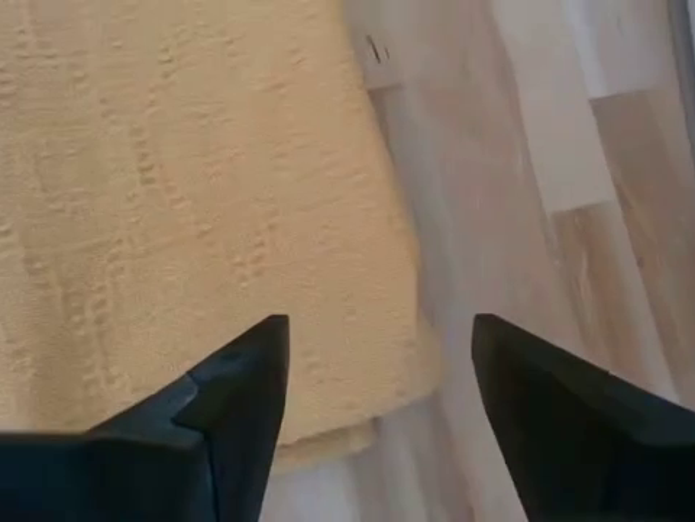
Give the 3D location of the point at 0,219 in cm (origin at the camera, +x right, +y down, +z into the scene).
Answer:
(-14.3, -1.7, 19.0)

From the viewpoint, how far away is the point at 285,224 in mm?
201

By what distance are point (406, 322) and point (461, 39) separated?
145mm

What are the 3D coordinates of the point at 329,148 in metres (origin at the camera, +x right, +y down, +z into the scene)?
(-0.008, -0.049, 0.206)

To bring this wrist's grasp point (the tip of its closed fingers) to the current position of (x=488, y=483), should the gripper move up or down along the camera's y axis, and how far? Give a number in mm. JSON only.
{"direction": "down", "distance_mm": 82}

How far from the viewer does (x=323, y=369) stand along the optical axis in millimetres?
195

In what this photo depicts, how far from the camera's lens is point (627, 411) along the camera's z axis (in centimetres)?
6.4

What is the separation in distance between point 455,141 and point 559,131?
5.4cm

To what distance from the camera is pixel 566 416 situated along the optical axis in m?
0.073

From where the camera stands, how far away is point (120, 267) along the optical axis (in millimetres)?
194

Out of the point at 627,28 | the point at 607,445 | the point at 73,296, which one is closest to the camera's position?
the point at 607,445

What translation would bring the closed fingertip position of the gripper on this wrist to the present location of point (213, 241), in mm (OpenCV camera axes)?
(-65, -27, 89)

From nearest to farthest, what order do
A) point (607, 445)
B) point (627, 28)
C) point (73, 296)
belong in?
point (607, 445) < point (73, 296) < point (627, 28)

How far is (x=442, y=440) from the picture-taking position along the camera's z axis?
215 mm

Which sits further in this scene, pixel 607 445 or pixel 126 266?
pixel 126 266

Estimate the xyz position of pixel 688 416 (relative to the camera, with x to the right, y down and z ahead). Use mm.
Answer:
(46, 21, 64)

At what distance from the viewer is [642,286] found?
0.232 metres

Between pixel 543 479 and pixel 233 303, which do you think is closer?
pixel 543 479

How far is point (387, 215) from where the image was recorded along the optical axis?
206 mm

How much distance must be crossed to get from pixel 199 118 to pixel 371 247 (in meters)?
0.093

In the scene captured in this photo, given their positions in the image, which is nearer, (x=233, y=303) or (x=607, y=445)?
(x=607, y=445)

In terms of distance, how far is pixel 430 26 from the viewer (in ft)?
0.773

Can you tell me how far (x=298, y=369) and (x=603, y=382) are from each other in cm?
13.8

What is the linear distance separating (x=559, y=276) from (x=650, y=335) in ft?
0.176

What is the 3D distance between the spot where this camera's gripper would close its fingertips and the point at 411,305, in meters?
0.097

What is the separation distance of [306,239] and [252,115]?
0.059 meters

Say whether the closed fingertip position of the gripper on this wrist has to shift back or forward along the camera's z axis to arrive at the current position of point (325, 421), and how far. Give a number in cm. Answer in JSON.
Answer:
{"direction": "forward", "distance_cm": 8.4}
